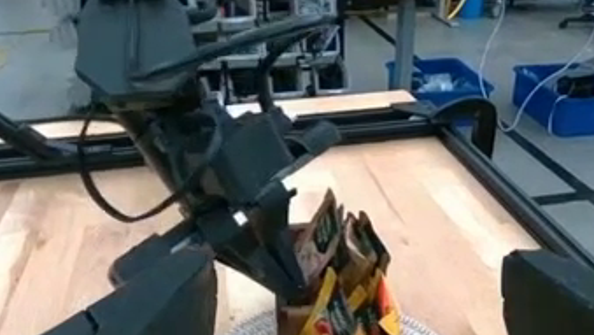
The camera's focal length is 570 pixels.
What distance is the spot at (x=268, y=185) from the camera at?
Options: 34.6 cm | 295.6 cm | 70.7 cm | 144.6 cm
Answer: 34.6 cm
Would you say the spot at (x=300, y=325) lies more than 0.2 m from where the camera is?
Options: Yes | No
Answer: Yes
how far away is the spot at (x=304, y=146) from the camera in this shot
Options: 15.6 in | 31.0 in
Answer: 15.6 in
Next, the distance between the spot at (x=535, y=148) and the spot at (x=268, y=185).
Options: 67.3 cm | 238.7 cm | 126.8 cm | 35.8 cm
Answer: 238.7 cm
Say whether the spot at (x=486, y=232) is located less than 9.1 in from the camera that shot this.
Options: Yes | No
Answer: No
